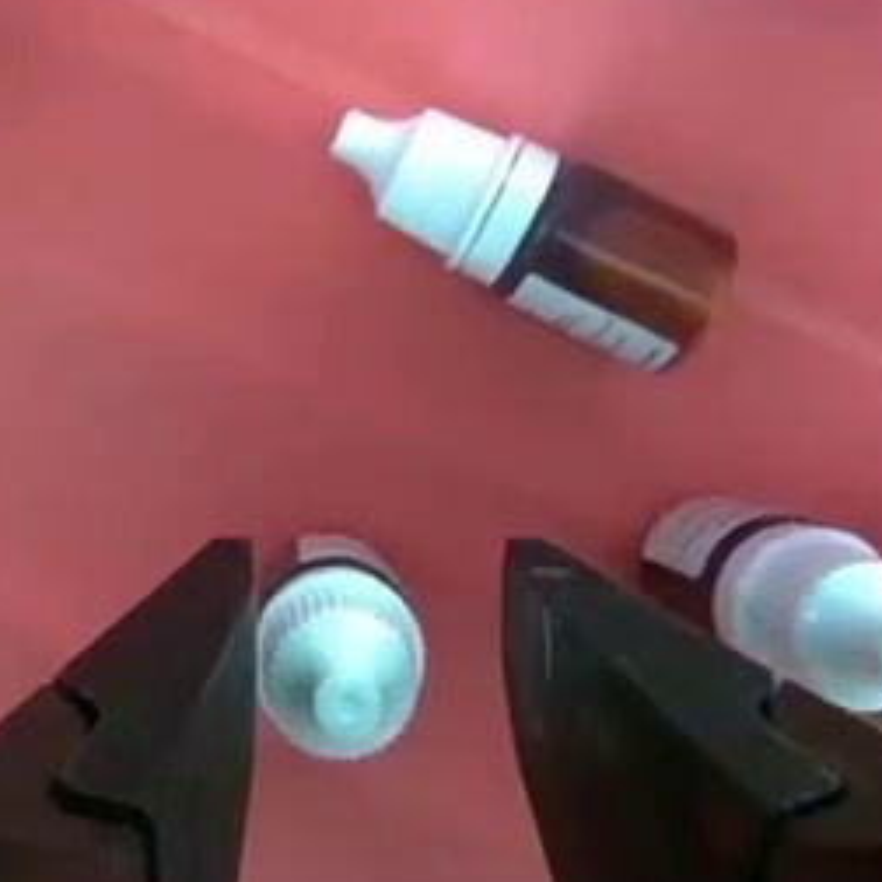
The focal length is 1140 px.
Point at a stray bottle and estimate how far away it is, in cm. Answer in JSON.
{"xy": [586, 250], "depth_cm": 13.2}
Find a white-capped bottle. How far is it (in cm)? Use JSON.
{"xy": [796, 593], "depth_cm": 11.1}
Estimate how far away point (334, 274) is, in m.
0.15
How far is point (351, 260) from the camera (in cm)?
14.8
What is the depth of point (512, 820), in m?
0.15
